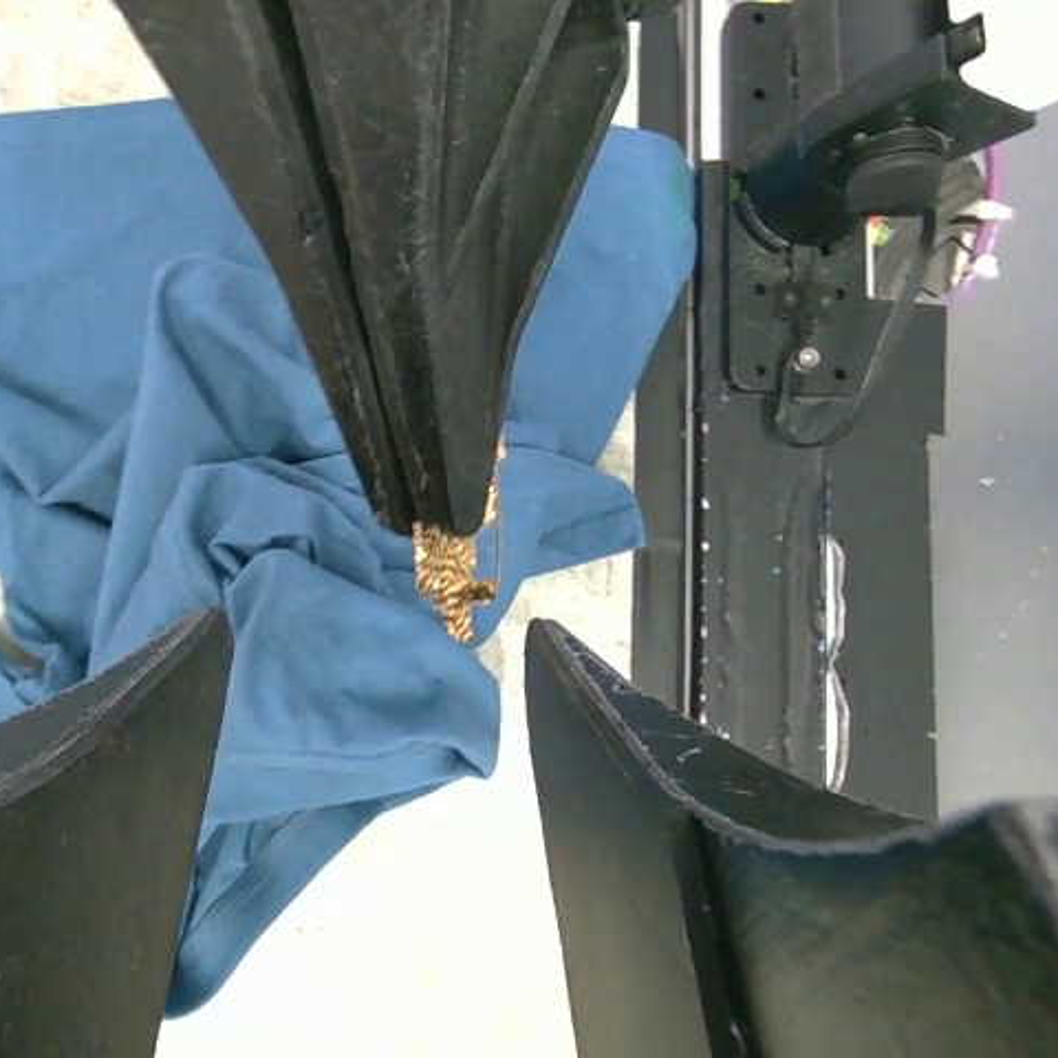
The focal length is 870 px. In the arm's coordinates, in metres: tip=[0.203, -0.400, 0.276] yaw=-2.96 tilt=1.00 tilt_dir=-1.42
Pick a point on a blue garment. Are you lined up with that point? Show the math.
Blue garment: at (42, 369)
Going straight down, the gripper lands at: (375, 637)
Gap right in the image ≈ -0.159 m
Gap up in the image ≈ 0.124 m
Image right, in the arm's axes = (cos(yaw), sin(yaw)) = (cos(-2.96), sin(-2.96)) = (-0.984, -0.181)
Image up, in the arm's axes = (-sin(yaw), cos(yaw)) = (0.181, -0.984)
Move = gap right × image right + gap up × image up = -0.159 × (-0.984, -0.181) + 0.124 × (0.181, -0.984) = (0.179, -0.093) m
New position = tip + move = (0.203, -0.400) + (0.179, -0.093) = (0.382, -0.493) m
Length of the move = √(0.179² + (-0.093)²) = 0.202 m
Lined up (within 0.02 m)? 0.202 ≥ 0.02, so no
